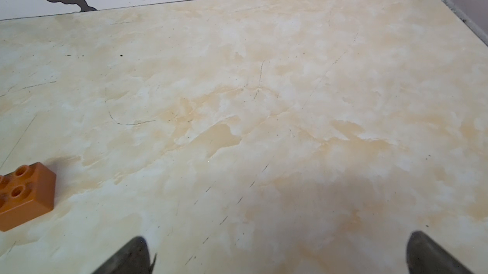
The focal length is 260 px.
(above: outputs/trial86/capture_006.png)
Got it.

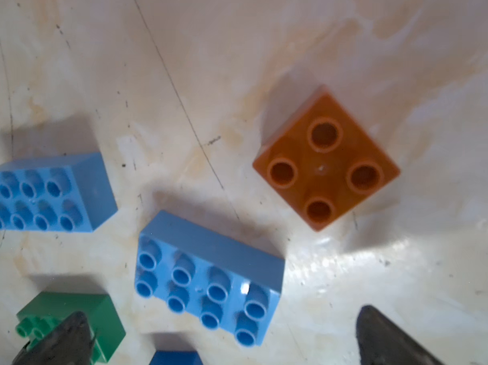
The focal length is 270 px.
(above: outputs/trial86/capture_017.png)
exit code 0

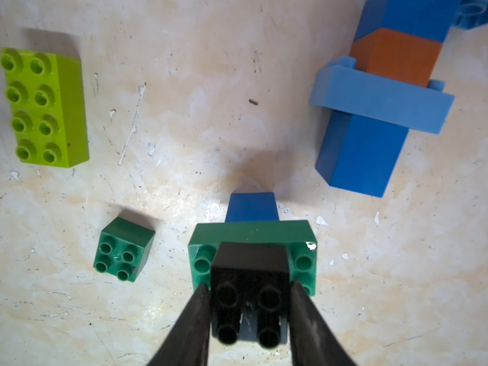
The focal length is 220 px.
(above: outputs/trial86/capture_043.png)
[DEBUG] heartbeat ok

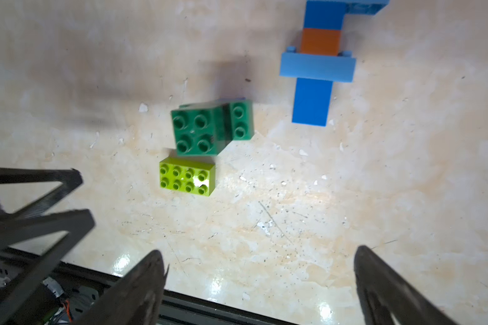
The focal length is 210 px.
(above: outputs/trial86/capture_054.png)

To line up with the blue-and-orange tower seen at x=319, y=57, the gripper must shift right.
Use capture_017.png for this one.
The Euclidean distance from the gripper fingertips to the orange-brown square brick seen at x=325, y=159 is 6.3 centimeters.
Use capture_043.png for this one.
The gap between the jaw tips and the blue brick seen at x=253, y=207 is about 5.4 centimeters.
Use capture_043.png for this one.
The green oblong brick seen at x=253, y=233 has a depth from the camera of 10.9 centimeters.
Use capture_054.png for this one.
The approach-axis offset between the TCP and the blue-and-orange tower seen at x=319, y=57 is 13.0 centimeters.
